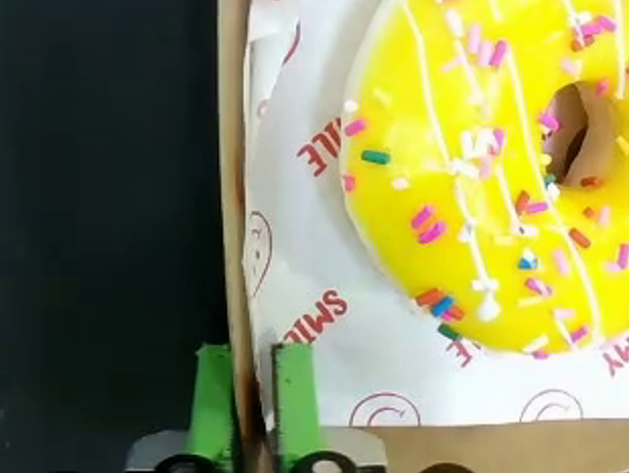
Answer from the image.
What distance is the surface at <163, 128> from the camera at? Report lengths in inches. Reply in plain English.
The range from the camera to the surface at <163, 128> is 6.0 in.
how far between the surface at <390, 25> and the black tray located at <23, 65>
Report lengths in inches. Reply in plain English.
Straight-line distance, the surface at <390, 25> to the black tray located at <23, 65>: 3.1 in.
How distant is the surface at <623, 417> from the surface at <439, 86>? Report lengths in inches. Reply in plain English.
The distance separating the surface at <439, 86> and the surface at <623, 417> is roughly 4.2 in.
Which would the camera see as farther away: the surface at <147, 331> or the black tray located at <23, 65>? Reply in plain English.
Checking the surface at <147, 331> against the black tray located at <23, 65>, the farther from the camera turns out to be the surface at <147, 331>.
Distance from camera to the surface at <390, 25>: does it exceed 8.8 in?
no
